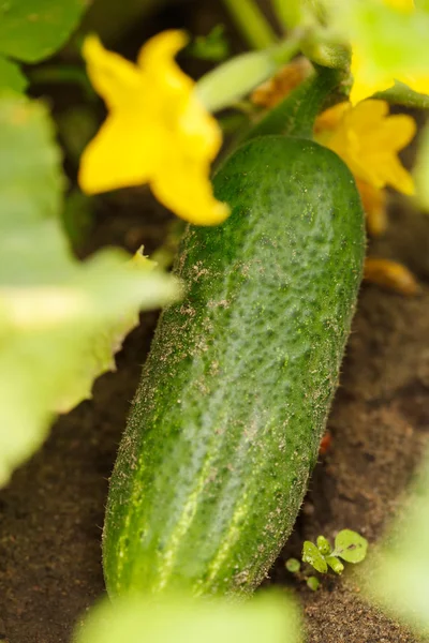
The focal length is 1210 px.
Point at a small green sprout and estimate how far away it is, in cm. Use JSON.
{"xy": [341, 550], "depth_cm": 30.8}
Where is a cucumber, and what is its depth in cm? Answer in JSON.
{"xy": [238, 377], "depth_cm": 29.0}
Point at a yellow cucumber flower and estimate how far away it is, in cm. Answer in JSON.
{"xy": [151, 131], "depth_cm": 24.8}
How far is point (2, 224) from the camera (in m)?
0.26
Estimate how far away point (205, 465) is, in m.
0.28
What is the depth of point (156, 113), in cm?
24.8
